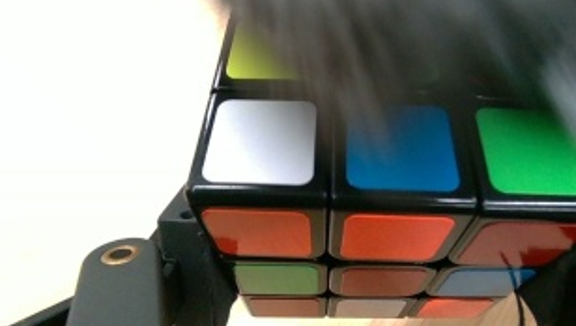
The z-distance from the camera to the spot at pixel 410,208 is 62 millimeters.
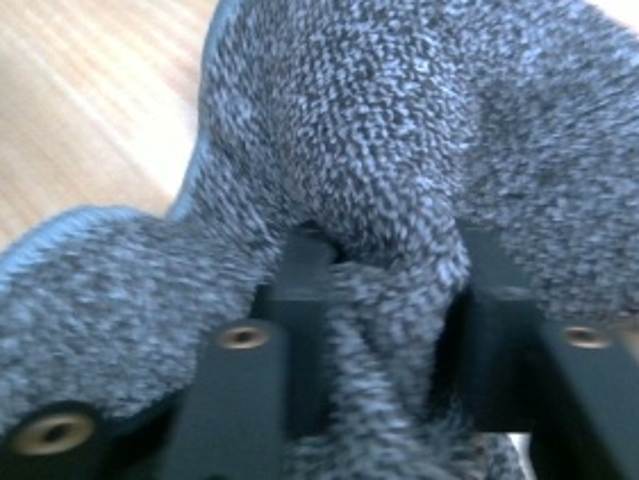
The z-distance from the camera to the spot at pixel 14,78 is 141 millimeters.
